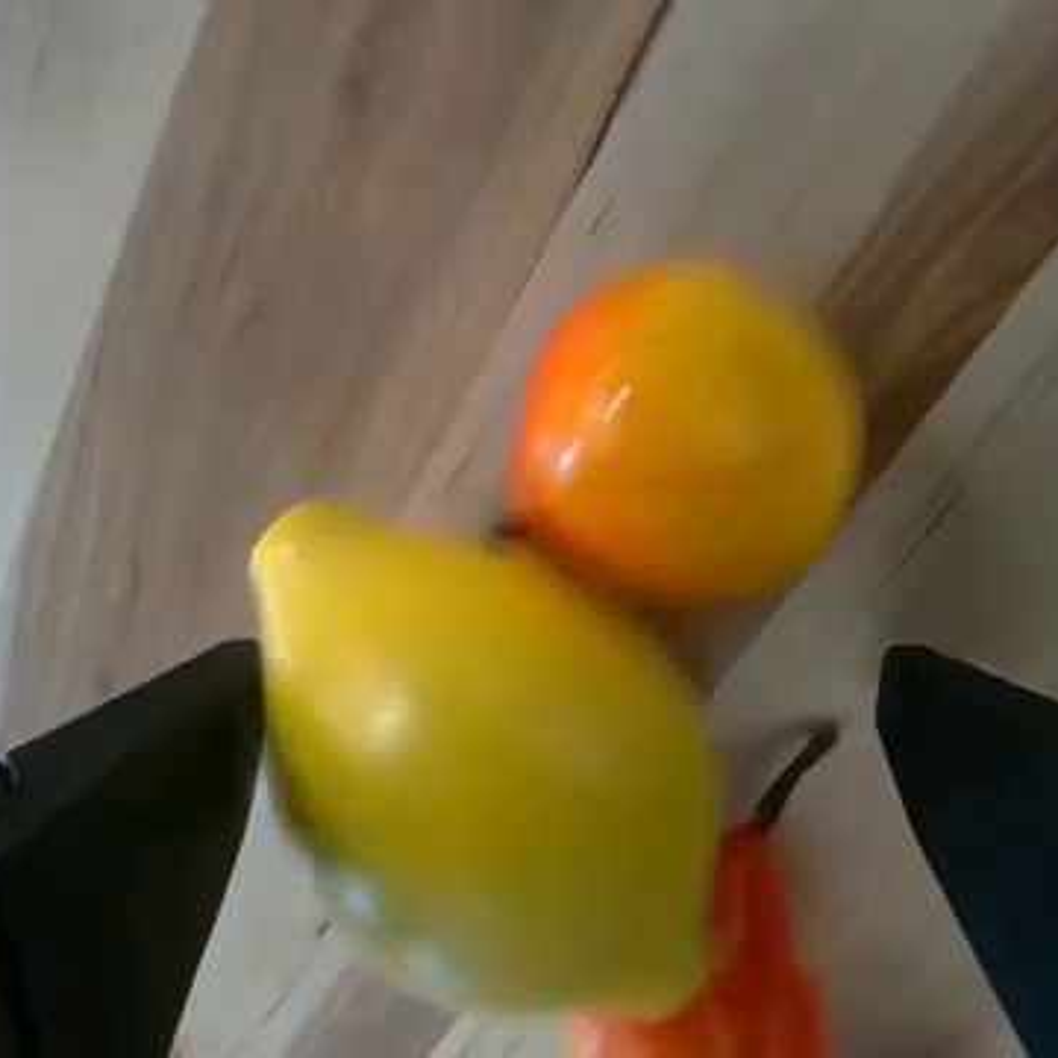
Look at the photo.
Question: To stack the yellow fruit @ (x=480, y=768) on top of the orange fruit @ (x=683, y=433), which way across the picture must the yellow fruit @ (x=480, y=768) be moved, left or right?
A. right B. left
Answer: A. right

Question: Turn the image a quarter turn counterclockwise. Which of the yellow fruit @ (x=480, y=768) or the orange fruit @ (x=683, y=433) would then be further left?
A. the orange fruit B. the yellow fruit
Answer: A. the orange fruit

